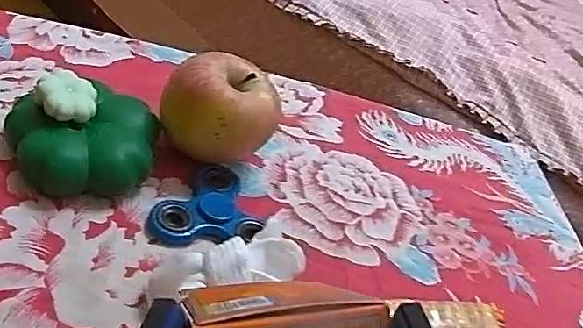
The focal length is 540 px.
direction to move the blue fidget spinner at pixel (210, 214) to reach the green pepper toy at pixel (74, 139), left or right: left
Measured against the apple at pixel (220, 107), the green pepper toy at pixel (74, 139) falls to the left in the image.
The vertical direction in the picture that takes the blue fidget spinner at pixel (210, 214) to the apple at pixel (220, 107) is up.
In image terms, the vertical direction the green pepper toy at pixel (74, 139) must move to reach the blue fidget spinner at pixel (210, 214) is down.
